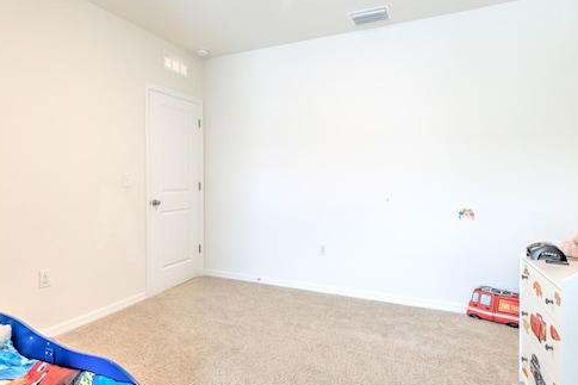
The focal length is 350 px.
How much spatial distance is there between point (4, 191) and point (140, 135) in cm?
124

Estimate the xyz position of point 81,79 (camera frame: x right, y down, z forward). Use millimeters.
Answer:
(-1633, -891, 2592)

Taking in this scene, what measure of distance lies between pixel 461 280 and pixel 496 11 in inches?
88.2

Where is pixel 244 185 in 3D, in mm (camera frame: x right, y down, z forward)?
(-508, -85, 3912)

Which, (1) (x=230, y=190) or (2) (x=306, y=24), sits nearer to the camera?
(2) (x=306, y=24)

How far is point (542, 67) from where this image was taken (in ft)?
9.42

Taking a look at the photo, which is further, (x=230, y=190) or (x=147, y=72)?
(x=230, y=190)

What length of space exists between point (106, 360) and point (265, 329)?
4.85 ft

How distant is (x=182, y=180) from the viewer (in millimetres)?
3725

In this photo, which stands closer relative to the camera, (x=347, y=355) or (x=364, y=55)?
(x=347, y=355)

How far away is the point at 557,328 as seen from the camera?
5.12ft

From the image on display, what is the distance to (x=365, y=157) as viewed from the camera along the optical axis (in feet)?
11.2

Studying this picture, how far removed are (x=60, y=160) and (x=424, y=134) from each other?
3.00 m

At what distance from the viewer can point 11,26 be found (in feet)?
6.92

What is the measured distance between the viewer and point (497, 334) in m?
2.72

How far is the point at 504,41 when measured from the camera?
9.66 ft

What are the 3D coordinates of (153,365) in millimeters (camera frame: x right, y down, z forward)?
(-838, 1055, 2122)

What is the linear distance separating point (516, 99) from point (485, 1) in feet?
2.67

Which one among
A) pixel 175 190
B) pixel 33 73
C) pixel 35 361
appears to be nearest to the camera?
pixel 35 361

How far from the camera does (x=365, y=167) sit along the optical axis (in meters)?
3.41

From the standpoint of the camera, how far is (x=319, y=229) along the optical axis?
3611 millimetres

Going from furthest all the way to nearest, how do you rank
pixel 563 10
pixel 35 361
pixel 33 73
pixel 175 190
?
1. pixel 175 190
2. pixel 563 10
3. pixel 33 73
4. pixel 35 361

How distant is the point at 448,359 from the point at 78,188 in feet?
9.38
